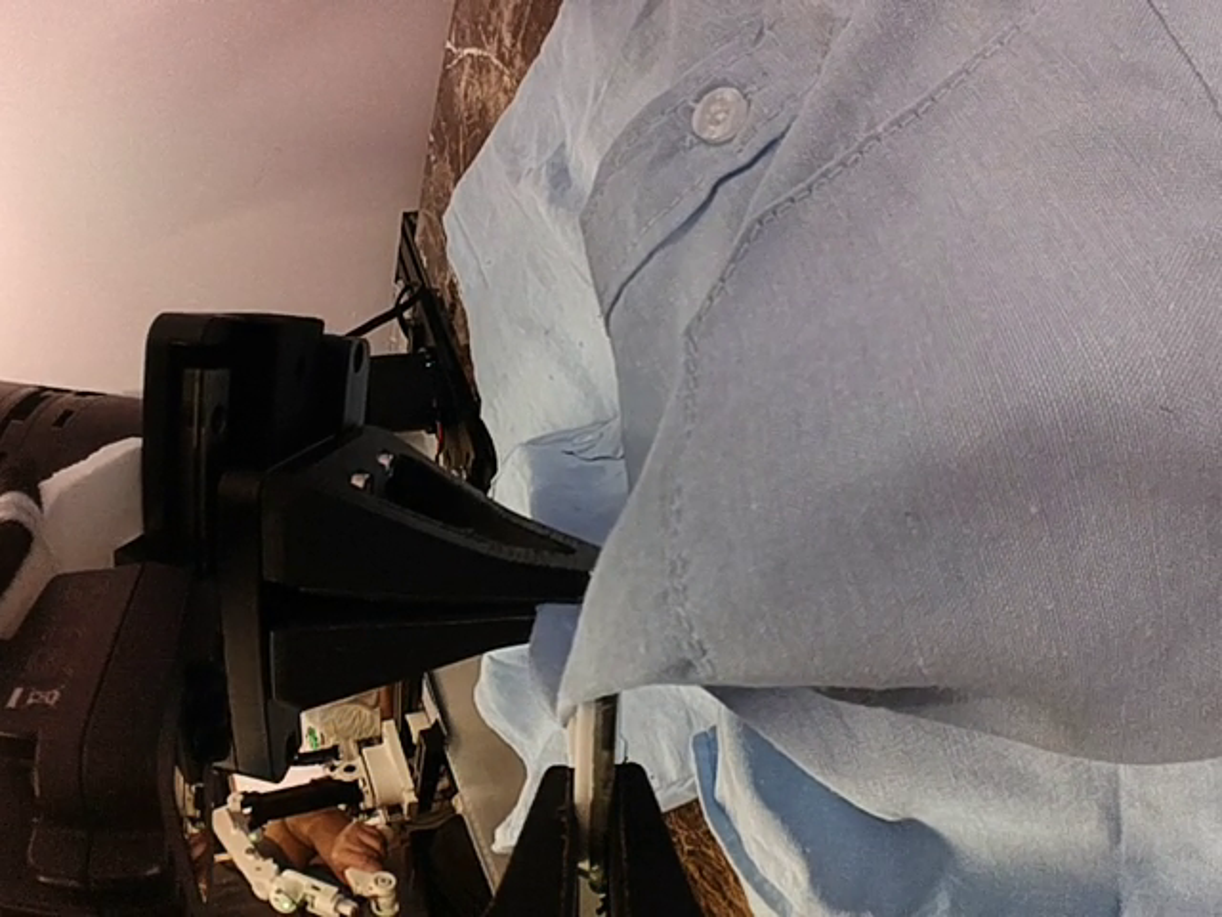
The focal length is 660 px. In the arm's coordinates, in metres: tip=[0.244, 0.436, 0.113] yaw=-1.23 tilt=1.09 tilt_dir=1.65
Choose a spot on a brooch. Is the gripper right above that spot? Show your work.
Brooch: pixel (585, 738)
Where the gripper would land: (914, 652)
Gap right in the picture ≈ 0.010 m, after correcting for the viewing angle (in raw pixels, the point is left of the landing spot)
Gap up in the picture ≈ 0.019 m, after correcting for the viewing angle (in raw pixels, the point is below the landing spot)
Picture right, in the arm's axes = (cos(yaw), sin(yaw)) = (cos(-1.23), sin(-1.23)) = (0.334, -0.942)
Picture up, in the arm's axes = (-sin(yaw), cos(yaw)) = (0.942, 0.334)
Move = gap right × picture right + gap up × picture up = 0.010 × (0.334, -0.942) + 0.019 × (0.942, 0.334) = (0.021, -0.003) m
Target = tip + move = (0.244, 0.436) + (0.021, -0.003) = (0.265, 0.433) m
Distance to move = √(0.021² + (-0.003)²) = 0.021 m
Lined up (within 0.02 m)? 0.021 ≥ 0.02, so no
